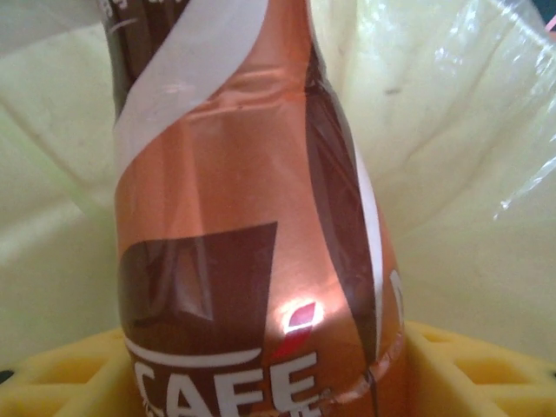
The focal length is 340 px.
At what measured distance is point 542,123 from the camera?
4.48 inches

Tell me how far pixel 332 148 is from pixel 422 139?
0.388 feet

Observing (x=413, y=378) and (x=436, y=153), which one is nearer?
(x=413, y=378)

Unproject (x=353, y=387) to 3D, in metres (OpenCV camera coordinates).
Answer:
(0.013, 0.030, 0.059)

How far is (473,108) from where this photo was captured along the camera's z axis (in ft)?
0.44

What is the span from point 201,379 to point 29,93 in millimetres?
169

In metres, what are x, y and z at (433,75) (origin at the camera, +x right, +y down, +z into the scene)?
(0.065, -0.056, 0.141)

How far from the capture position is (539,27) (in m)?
0.11

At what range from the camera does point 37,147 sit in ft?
0.59

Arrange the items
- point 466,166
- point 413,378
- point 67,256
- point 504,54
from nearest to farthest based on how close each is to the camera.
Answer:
point 413,378, point 504,54, point 466,166, point 67,256

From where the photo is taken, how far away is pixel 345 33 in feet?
0.50

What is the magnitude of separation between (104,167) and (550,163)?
0.769 ft

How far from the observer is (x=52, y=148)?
188mm

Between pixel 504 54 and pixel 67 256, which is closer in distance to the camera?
pixel 504 54

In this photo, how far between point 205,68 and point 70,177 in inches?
7.53

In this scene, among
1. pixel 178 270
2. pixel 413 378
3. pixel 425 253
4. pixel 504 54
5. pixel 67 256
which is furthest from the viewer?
pixel 67 256

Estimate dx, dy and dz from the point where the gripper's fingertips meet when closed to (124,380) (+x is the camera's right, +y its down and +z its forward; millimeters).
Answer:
(-30, -2, -29)

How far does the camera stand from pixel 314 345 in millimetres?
54

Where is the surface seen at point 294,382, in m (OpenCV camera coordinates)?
(0.003, 0.027, 0.054)

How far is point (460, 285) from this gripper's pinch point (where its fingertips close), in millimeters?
96

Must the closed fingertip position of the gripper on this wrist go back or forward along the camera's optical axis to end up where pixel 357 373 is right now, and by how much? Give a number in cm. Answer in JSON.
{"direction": "back", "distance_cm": 3.5}

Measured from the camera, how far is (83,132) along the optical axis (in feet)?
0.64

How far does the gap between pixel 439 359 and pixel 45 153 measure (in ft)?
0.68

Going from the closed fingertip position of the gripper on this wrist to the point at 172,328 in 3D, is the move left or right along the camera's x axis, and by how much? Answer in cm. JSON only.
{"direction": "left", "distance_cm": 1.7}

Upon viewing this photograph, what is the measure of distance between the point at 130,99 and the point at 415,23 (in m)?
0.12

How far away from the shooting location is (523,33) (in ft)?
0.37
